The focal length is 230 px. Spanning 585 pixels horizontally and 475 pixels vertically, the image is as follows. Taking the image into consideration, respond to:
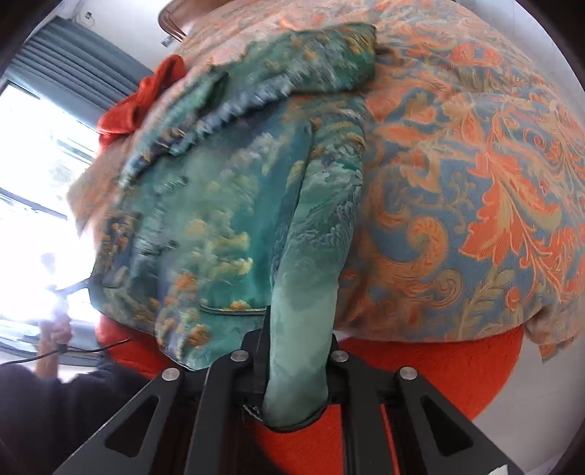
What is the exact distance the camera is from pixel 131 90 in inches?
55.23

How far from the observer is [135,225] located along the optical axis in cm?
27.4

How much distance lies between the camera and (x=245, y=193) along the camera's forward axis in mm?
182

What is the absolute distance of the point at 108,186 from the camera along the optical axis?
0.523 metres

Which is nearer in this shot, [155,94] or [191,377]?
[191,377]

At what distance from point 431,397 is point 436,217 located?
12.2 centimetres

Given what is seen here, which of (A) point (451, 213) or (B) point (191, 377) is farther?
(A) point (451, 213)

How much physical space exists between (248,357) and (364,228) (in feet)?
0.383

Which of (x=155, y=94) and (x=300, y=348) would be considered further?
(x=155, y=94)

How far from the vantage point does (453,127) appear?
137mm

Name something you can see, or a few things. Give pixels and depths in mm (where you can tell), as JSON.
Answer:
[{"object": "bunched red cloth", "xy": [146, 99], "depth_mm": 613}, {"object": "teal silky garment", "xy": [219, 205], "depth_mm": 196}, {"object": "orange-and-blue paisley cover", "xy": [475, 183], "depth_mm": 118}, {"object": "orange fleece blanket", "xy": [439, 365]}, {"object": "dark sleeve", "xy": [55, 402]}, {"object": "grey curtain", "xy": [73, 62]}]

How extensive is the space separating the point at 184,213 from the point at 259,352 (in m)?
0.196

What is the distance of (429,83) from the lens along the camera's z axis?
0.512 ft

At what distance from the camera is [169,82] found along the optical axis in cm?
62.8

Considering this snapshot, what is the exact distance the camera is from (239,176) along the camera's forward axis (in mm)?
193

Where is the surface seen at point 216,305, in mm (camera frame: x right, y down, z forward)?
(-54, 41, 158)

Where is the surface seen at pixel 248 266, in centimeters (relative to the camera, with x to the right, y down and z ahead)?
(-2.9, 1.2, 15.7)

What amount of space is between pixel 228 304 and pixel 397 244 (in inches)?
4.92
